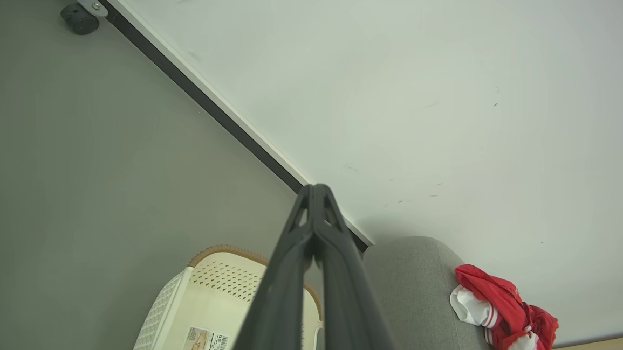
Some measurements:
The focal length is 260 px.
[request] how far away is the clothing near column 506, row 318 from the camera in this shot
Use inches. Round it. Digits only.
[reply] 20
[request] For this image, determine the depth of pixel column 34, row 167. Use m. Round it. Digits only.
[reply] 0.37
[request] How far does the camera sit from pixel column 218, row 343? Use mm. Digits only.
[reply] 476
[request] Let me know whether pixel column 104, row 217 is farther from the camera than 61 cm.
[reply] No.
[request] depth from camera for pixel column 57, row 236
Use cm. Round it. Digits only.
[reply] 36
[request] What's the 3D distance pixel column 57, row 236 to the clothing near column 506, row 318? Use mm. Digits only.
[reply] 815
